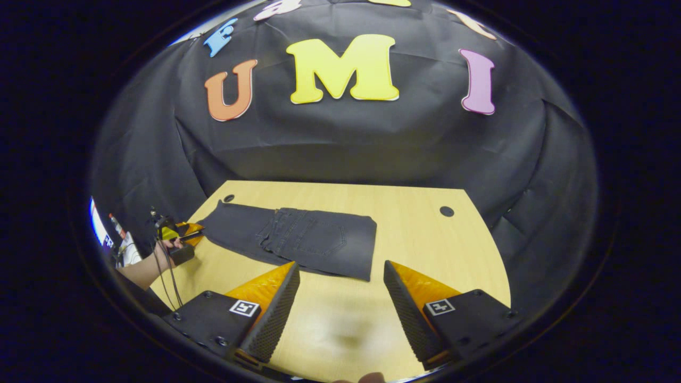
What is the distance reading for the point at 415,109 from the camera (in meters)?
0.439

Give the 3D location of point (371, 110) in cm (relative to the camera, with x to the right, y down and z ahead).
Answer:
(9.4, -30.5, 46.9)

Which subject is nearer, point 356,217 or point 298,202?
point 356,217

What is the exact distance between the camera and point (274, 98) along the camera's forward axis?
0.463m

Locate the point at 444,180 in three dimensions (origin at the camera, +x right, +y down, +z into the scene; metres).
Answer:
(0.423, -0.076, 0.612)

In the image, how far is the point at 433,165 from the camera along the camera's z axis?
0.575 m

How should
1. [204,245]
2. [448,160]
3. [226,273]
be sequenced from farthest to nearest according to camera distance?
1. [448,160]
2. [204,245]
3. [226,273]

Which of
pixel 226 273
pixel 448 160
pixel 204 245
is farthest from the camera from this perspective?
pixel 448 160

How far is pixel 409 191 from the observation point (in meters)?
0.628

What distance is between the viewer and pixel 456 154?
1.718ft

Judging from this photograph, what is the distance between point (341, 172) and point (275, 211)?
29.7 cm

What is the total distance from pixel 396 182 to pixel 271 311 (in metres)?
0.657

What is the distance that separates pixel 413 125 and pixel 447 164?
0.756 ft

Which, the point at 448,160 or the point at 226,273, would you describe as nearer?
the point at 226,273

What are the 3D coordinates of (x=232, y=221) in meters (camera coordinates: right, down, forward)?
(-0.381, 0.098, 0.503)

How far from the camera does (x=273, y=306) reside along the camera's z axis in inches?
2.89

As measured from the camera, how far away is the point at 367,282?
0.342 m

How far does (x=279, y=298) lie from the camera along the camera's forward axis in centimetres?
8.4

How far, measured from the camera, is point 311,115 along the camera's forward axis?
1.659ft

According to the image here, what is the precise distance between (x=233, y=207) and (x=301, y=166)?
12.87 inches

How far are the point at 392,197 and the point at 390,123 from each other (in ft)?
0.963

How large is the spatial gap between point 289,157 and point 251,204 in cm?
25.4

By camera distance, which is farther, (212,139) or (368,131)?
(212,139)
